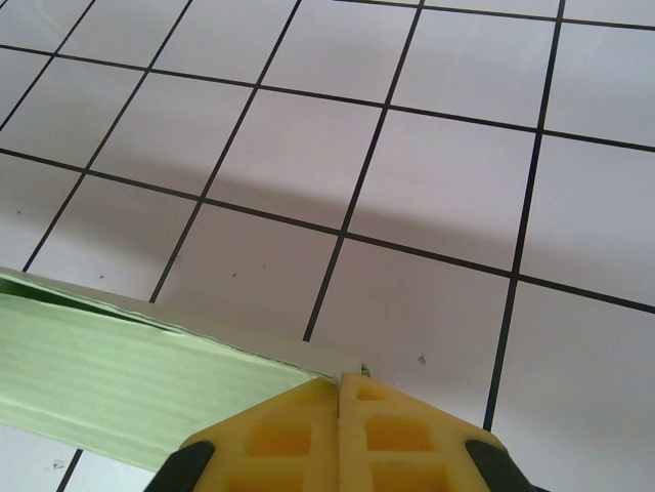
Of the spot at pixel (558, 267) and the spot at pixel (268, 474), the one in front from the camera's view is the spot at pixel (268, 474).
Measured from the camera, the spot at pixel (86, 77) is 34 cm away.
The scene depth at the spot at pixel (183, 140) is 29 cm.
The estimated distance from the spot at pixel (279, 92) to the spot at pixel (183, 140) is 8 cm.
